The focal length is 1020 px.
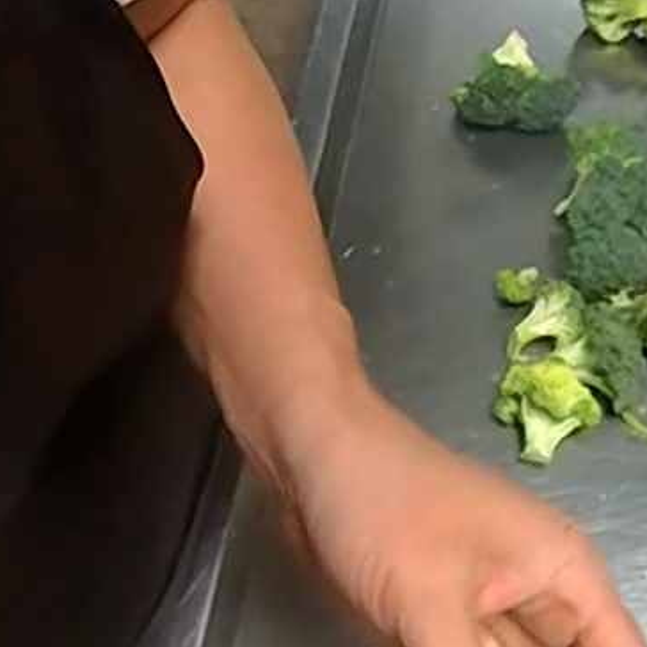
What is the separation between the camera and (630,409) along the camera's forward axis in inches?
19.18

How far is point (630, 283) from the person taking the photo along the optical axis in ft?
1.67

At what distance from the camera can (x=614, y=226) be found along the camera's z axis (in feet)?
1.63

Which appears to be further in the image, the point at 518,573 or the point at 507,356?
the point at 507,356

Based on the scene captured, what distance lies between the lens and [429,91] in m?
0.62

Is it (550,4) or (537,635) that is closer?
(537,635)

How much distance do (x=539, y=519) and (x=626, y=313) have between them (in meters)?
0.26

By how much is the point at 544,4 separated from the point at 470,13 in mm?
48

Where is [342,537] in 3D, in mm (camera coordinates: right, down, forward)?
(5, 56, 268)

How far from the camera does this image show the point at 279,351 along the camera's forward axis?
309mm

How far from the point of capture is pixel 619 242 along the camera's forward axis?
499 mm

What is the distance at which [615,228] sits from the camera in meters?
0.50

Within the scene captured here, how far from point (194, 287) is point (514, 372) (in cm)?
19.7

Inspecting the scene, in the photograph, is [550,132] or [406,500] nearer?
[406,500]

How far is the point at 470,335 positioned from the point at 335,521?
0.28m

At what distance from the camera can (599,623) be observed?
265 mm

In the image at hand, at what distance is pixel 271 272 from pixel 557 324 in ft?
0.73

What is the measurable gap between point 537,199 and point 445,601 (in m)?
0.36

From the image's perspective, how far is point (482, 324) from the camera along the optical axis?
0.54m

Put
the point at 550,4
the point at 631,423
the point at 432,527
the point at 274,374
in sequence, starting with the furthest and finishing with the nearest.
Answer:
the point at 550,4 > the point at 631,423 > the point at 274,374 > the point at 432,527

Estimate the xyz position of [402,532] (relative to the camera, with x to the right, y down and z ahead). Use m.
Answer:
(0.020, 0.053, 0.260)

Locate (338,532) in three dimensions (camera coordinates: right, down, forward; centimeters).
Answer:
(0.4, 5.5, 26.9)

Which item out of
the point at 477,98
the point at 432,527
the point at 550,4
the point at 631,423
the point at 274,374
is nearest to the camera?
the point at 432,527
